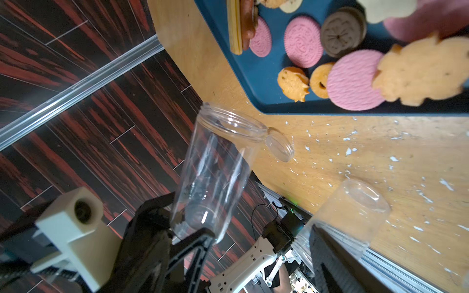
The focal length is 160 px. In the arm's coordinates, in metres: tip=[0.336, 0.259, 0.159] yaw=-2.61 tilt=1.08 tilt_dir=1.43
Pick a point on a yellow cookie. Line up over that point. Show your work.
Yellow cookie: pixel (292, 79)
Where the gripper would land: (375, 100)
Offset right in the picture: about -0.068 m
Offset up in the picture: about -0.038 m (measured parallel to the ground, though from here the point appears above the landing spot)
Picture right, in the arm's axes = (cos(yaw), sin(yaw)) = (cos(-2.61), sin(-2.61)) = (-0.862, -0.507)
Picture up, in the arm's axes = (-sin(yaw), cos(yaw)) = (0.507, -0.862)
Move = offset right * picture right + offset up * picture up = -0.068 * (-0.862, -0.507) + (-0.038) * (0.507, -0.862) = (0.039, 0.067) m
New position = tip + move = (0.336, 0.259) + (0.039, 0.067) = (0.375, 0.326) m
Length of the move = sqrt(0.039^2 + 0.067^2) = 0.078 m
Lined up to begin with (within 0.02 m)? 0.078 >= 0.02, so no
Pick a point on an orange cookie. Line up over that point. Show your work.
Orange cookie: pixel (318, 80)
Where the gripper would land: (375, 100)
Offset right in the picture: about -0.046 m
Offset up in the picture: about -0.026 m (measured parallel to the ground, though from here the point appears above the landing spot)
Picture right, in the arm's axes = (cos(yaw), sin(yaw)) = (cos(-2.61), sin(-2.61)) = (-0.862, -0.507)
Picture up, in the arm's axes = (-sin(yaw), cos(yaw)) = (0.507, -0.862)
Move = offset right * picture right + offset up * picture up = -0.046 * (-0.862, -0.507) + (-0.026) * (0.507, -0.862) = (0.026, 0.046) m
New position = tip + move = (0.336, 0.259) + (0.026, 0.046) = (0.362, 0.305) m
Length of the move = sqrt(0.026^2 + 0.046^2) = 0.053 m
Lined up to begin with (within 0.02 m)? 0.053 >= 0.02, so no
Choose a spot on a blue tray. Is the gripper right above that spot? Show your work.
Blue tray: pixel (256, 71)
Where the gripper would land: (375, 100)
Offset right in the picture: about -0.132 m
Offset up in the picture: about -0.090 m (measured parallel to the ground, though from here the point appears above the landing spot)
Picture right, in the arm's axes = (cos(yaw), sin(yaw)) = (cos(-2.61), sin(-2.61)) = (-0.862, -0.507)
Picture up, in the arm's axes = (-sin(yaw), cos(yaw)) = (0.507, -0.862)
Move = offset right * picture right + offset up * picture up = -0.132 * (-0.862, -0.507) + (-0.090) * (0.507, -0.862) = (0.068, 0.145) m
New position = tip + move = (0.336, 0.259) + (0.068, 0.145) = (0.404, 0.404) m
Length of the move = sqrt(0.068^2 + 0.145^2) = 0.160 m
Lined up (within 0.02 m)? 0.160 >= 0.02, so no
